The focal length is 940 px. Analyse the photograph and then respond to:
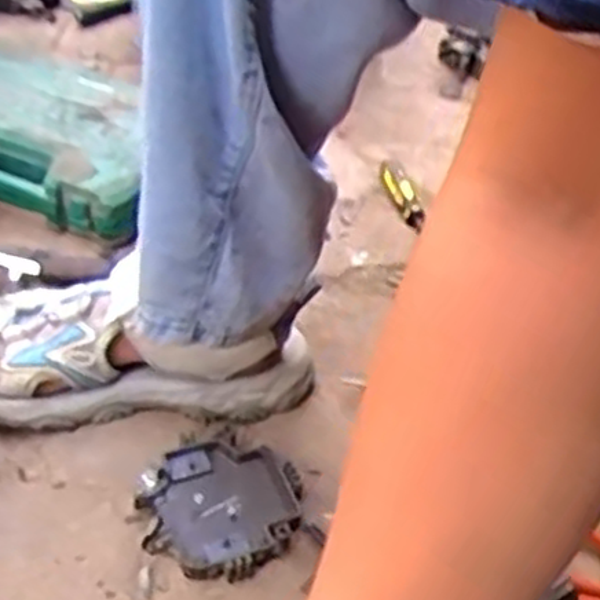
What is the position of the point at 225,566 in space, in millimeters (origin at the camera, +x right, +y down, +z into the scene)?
(-45, 159, 557)

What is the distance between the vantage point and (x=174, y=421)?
64.0 centimetres

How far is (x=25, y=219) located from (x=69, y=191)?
0.05 metres

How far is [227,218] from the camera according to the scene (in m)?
0.52

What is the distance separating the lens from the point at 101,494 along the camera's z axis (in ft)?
1.98

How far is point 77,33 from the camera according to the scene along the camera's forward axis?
108.8 centimetres

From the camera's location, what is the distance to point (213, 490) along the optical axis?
60.5cm

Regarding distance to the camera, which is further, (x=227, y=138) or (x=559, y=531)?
(x=227, y=138)

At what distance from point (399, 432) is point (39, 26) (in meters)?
0.93

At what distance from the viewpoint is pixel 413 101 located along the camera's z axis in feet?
3.40

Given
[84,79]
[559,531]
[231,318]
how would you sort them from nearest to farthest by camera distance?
[559,531]
[231,318]
[84,79]

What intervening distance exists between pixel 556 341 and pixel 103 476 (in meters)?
0.42

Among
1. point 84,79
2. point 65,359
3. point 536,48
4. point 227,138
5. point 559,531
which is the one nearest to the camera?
point 536,48

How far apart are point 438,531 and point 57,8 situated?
970mm

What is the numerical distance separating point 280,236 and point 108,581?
230mm

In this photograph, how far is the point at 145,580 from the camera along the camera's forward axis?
1.838 feet

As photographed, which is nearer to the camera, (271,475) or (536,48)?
(536,48)

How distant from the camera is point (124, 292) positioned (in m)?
0.61

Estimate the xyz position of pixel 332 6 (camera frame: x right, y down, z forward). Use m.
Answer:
(0.015, -0.132, 0.426)

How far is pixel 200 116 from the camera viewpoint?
1.556ft

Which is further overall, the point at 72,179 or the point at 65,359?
the point at 72,179

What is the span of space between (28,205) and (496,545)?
627mm

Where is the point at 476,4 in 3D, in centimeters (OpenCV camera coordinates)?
(7.8, -13.1, 41.8)
